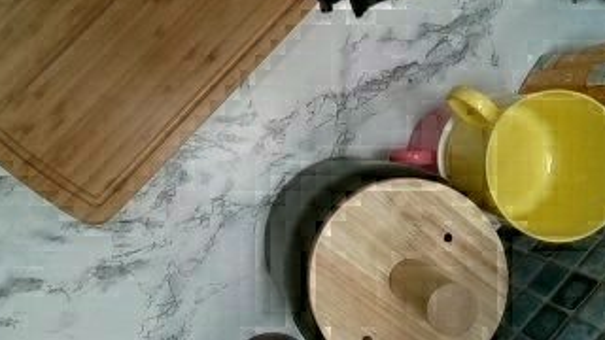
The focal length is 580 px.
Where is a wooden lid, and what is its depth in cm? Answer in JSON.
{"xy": [409, 271], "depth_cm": 38.4}
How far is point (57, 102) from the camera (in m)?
0.528
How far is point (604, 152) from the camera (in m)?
0.431
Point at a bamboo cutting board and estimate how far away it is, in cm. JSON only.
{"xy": [80, 14], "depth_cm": 53.1}
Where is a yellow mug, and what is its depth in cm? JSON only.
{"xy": [537, 159], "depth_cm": 47.8}
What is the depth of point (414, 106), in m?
0.572
